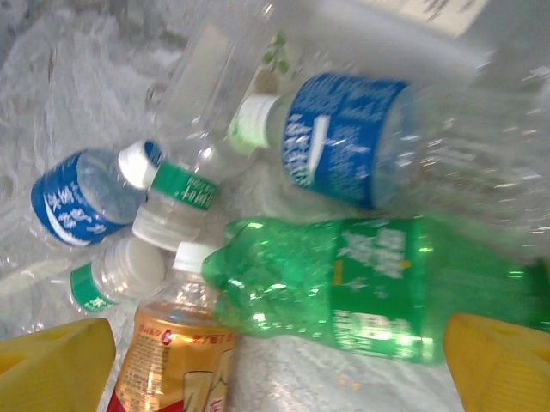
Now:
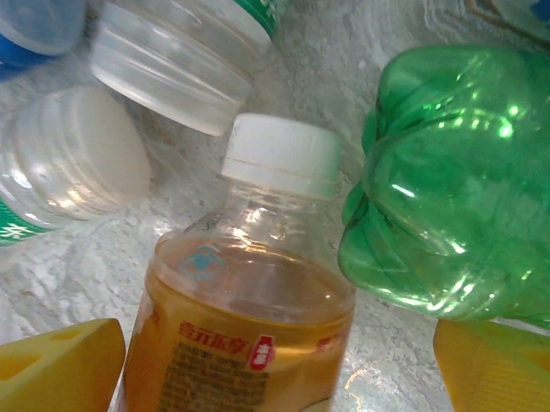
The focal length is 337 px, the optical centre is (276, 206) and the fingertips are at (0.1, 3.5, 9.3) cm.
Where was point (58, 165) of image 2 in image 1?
[119, 271]
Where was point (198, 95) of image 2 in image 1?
[174, 238]
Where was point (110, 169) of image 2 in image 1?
[141, 273]
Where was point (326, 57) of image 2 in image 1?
[243, 211]
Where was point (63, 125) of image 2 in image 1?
[122, 254]
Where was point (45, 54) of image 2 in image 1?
[121, 224]
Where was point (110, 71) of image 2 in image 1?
[139, 231]
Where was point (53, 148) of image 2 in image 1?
[117, 264]
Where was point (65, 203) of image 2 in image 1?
[121, 289]
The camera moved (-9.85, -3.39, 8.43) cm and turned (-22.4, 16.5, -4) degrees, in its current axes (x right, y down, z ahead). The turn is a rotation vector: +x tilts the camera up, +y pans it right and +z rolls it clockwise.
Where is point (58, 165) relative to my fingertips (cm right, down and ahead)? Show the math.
Same point in image 1: (119, 271)
Lens distortion: small
Corrected for the turn = (119, 271) rotated by (22.4, -16.5, 4) degrees = (-25, 119)
Shift in x = -25 - 58 = -83 px
Pixels from centre = -25 - 276 = -301 px
Depth = (focal length * move right - pixels from centre * move ahead) / shift = (337 * (-9.85) - (-301) * 8.43) / (-83) = (-3319.45 - (-2537.43)) / (-83) = -782.02 / (-83) = 9.4 cm
Right of the camera = (x - centre x) * depth / focal length = (58 - 276) * 9.4 / 337 = -6.1 cm
Down from the camera = (y - centre y) * depth / focal length = (165 - 206) * 9.4 / 337 = -1.1 cm
Offset = (right, down, depth) - fingertips = (-6.1, -1.1, 9.4) - (0.1, 3.5, 9.3) = (-6.2, -4.6, 0.1) cm
Between the fingers? no
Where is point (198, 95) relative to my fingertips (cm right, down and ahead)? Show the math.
Same point in image 1: (174, 238)
Lens distortion: small
Corrected for the turn = (174, 238) rotated by (22.4, -16.5, 4) degrees = (47, 84)
Shift in x = 47 - 198 = -151 px
Pixels from centre = 47 - 276 = -229 px
Depth = (focal length * move right - pixels from centre * move ahead) / shift = (337 * (-9.85) - (-229) * 8.43) / (-151) = (-3319.45 - (-1930.47)) / (-151) = -1388.98 / (-151) = 9.2 cm
Right of the camera = (x - centre x) * depth / focal length = (198 - 276) * 9.2 / 337 = -2.1 cm
Down from the camera = (y - centre y) * depth / focal length = (95 - 206) * 9.2 / 337 = -3.0 cm
Offset = (right, down, depth) - fingertips = (-2.1, -3.0, 9.2) - (0.1, 3.5, 9.3) = (-2.2, -6.5, -0.1) cm
Between the fingers? no
